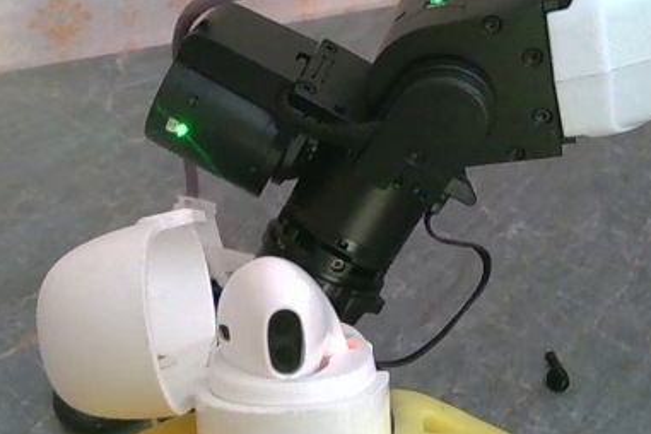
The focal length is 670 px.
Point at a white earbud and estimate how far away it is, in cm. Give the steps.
Position in the image: (281, 330)
Endpoints: (234, 273), (308, 372)
Span in the image = sqrt((308 - 234)**2 + (372 - 273)**2) = 124 px
Actual span ~ 1.3 cm
Depth = focal length * actual span / span in the image = 670 * 1.3 / 124 = 7.0 cm
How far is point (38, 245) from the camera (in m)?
0.469
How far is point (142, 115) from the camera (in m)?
0.601
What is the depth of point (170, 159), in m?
0.559
